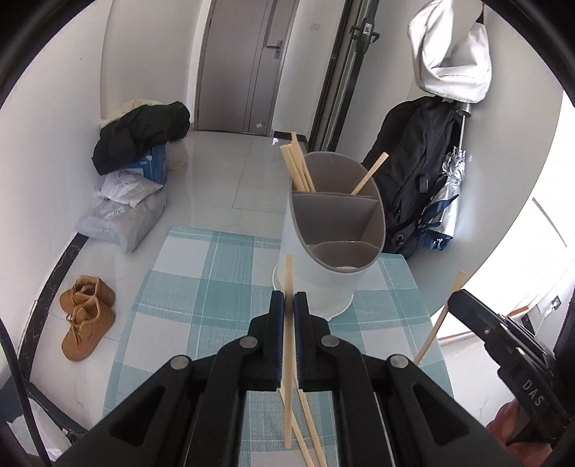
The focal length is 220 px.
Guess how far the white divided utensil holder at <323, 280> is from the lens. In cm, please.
Its depth is about 21.7cm.
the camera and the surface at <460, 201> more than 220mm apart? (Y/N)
Y
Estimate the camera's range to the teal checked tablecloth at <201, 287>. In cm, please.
Maybe 27.7cm.
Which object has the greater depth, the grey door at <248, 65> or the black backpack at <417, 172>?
That's the grey door.
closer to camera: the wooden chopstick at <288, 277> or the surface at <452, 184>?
The wooden chopstick at <288, 277>, I think.
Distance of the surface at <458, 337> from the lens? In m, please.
It's 0.669m away.
